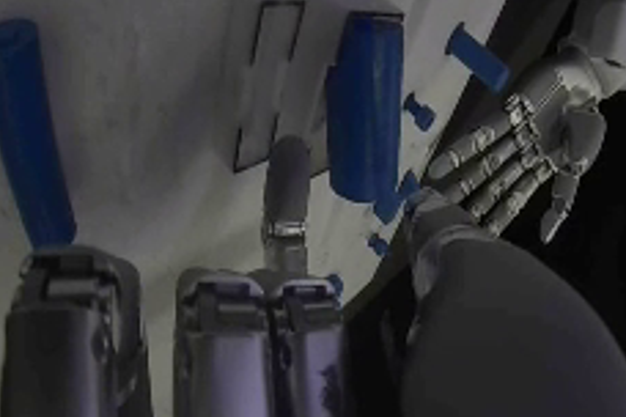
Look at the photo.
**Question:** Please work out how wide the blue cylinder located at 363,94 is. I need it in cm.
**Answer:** 2.8cm

